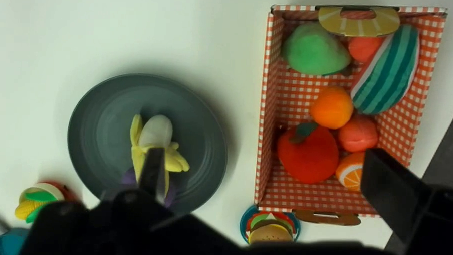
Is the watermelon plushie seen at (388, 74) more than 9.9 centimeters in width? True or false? False.
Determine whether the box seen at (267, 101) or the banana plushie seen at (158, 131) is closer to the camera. The box.
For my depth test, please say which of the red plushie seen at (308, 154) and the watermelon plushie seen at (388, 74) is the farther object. The red plushie.
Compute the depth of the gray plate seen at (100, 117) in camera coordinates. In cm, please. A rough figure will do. 59 centimeters.
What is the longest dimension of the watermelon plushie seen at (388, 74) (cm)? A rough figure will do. 11 centimeters.
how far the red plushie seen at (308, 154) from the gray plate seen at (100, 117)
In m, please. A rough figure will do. 0.32 meters.
